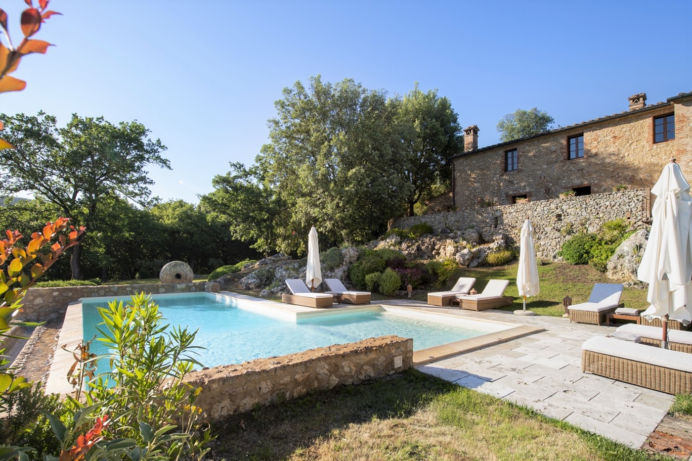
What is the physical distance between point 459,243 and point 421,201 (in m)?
10.8

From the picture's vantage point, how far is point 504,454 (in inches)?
108

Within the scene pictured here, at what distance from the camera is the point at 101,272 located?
22000 mm

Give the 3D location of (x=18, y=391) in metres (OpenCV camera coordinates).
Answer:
(-2.31, 1.14, 2.42)

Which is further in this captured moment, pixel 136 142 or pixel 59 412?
pixel 136 142

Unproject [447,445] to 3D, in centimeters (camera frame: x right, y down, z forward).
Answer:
(84, 179, 285)

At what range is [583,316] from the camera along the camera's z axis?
7.94 m

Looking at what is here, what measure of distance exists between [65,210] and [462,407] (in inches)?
854

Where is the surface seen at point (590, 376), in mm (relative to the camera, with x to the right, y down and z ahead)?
(3197, 1911, 4484)

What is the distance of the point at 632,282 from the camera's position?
36.7 feet

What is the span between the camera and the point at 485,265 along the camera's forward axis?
1584cm

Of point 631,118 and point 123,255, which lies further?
point 123,255

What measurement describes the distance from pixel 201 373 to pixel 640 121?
2154cm

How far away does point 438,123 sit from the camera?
25.0 metres

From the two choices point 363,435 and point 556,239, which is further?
point 556,239

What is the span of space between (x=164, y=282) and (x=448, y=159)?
20.5m

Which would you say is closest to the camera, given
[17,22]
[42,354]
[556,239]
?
[17,22]

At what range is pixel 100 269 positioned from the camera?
857 inches

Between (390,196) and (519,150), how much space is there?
8331 mm

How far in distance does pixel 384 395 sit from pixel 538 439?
1511mm

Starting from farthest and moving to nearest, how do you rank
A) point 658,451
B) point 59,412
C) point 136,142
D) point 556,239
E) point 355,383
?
1. point 136,142
2. point 556,239
3. point 355,383
4. point 658,451
5. point 59,412

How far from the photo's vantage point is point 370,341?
4.73m

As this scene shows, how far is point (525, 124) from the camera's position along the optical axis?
30734 mm
